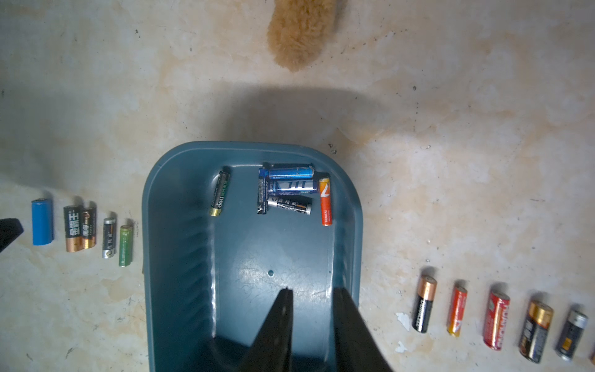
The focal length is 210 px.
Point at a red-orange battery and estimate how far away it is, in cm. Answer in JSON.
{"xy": [459, 292], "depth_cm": 19.4}
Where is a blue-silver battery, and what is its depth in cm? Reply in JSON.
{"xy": [298, 172], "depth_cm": 19.5}
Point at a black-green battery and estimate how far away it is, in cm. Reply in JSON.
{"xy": [127, 229], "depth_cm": 22.9}
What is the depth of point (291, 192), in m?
0.196
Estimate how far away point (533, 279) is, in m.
0.193
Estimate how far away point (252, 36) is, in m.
0.198
